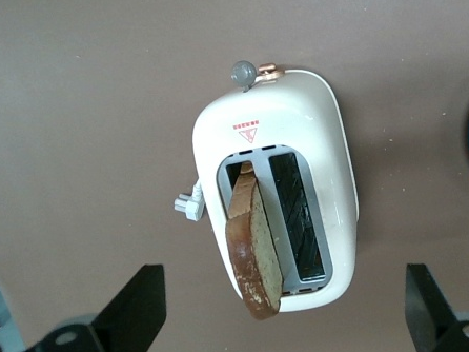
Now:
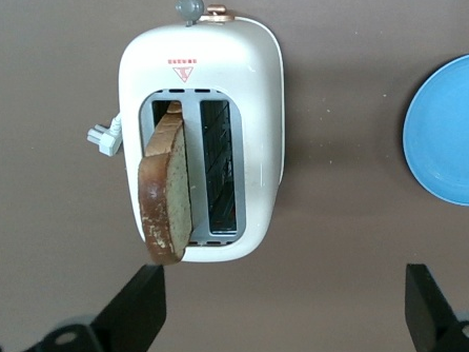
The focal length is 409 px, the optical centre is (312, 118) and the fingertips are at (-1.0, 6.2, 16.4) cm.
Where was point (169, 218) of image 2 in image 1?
[261, 273]
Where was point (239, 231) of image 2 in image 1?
[327, 274]
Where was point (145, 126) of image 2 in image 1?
[224, 190]
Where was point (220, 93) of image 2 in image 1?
[285, 146]
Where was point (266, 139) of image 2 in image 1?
[335, 181]
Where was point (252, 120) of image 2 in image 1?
[319, 165]
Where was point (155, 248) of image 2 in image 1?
[252, 304]
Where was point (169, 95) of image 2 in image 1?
[240, 157]
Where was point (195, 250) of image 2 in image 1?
[289, 300]
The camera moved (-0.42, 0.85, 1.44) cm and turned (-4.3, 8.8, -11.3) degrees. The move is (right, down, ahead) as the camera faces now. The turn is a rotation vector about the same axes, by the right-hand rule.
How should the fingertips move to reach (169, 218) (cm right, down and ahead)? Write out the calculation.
In image 1: (261, 273)
Lens distortion: small
Without the rotation = (261, 273) rotated by (4.3, -8.8, 11.3) degrees = (171, 225)
Parallax in y = 225 - 218 = 7 px, too small to triangulate
Depth by eye ≈ 30.5 cm
Right of the camera = (x - centre x) × depth / focal length = (169 - 312) × 30.5 / 409 = -10.7 cm
Down from the camera = (y - centre y) × depth / focal length = (218 - 118) × 30.5 / 409 = 7.5 cm
Offset = (right, down, depth) - fingertips = (-10.7, 7.5, 30.5) - (-1.0, 6.2, 16.4) = (-9.7, 1.3, 14.1) cm
Between the fingers? no
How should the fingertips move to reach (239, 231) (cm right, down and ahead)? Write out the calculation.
In image 1: (327, 274)
Lens distortion: small
Without the rotation = (327, 274) rotated by (4.3, -8.8, 11.3) degrees = (237, 235)
Parallax in y = 235 - 231 = 4 px, too small to triangulate
Depth by eye ≈ 38.3 cm
Right of the camera = (x - centre x) × depth / focal length = (239 - 312) × 38.3 / 409 = -6.8 cm
Down from the camera = (y - centre y) × depth / focal length = (231 - 118) × 38.3 / 409 = 10.6 cm
Offset = (right, down, depth) - fingertips = (-6.8, 10.6, 38.3) - (-1.0, 6.2, 16.4) = (-5.8, 4.4, 21.9) cm
Between the fingers? no
